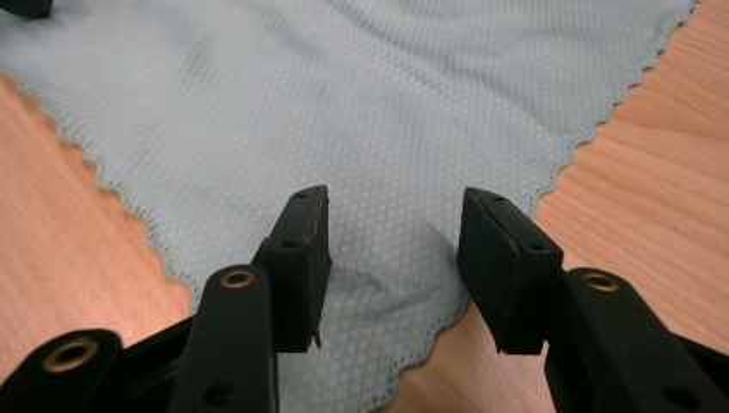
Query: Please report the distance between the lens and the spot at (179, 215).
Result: about 11.7 cm
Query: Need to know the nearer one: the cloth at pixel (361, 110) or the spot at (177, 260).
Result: the spot at (177, 260)
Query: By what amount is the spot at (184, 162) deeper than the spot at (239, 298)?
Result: about 6.6 cm
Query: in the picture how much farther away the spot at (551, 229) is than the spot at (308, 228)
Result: about 3.8 cm
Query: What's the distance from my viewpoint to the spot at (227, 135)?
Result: about 13.3 cm
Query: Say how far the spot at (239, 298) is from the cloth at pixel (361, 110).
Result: about 9.4 cm
